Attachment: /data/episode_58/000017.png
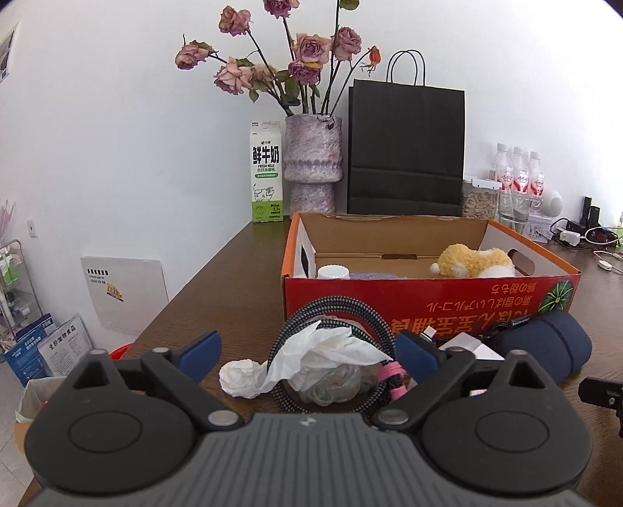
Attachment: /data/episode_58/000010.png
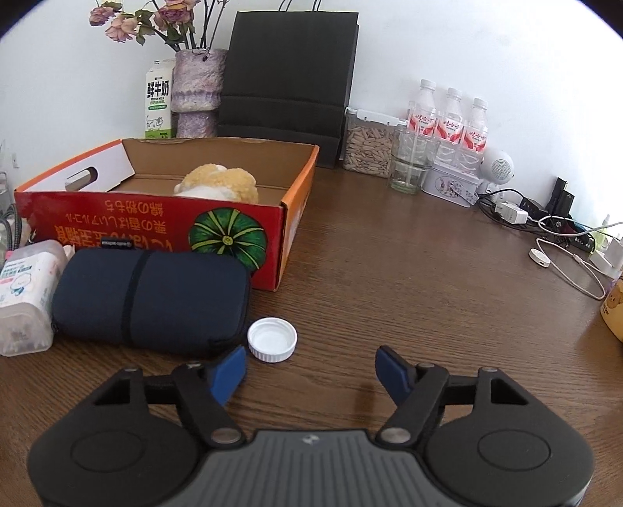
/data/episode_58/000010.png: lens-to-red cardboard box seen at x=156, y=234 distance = 19.6 centimetres
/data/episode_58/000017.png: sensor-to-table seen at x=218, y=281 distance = 38.1 centimetres
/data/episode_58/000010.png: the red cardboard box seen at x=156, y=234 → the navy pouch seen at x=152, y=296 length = 6.8 centimetres
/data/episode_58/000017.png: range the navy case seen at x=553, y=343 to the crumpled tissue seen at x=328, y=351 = 20.0 centimetres
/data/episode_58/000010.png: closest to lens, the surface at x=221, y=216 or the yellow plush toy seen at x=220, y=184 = The surface at x=221, y=216
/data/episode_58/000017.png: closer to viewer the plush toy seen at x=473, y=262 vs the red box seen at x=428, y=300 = The red box
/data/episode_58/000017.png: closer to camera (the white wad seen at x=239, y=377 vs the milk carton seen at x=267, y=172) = The white wad
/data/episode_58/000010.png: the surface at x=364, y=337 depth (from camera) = 19.7 centimetres
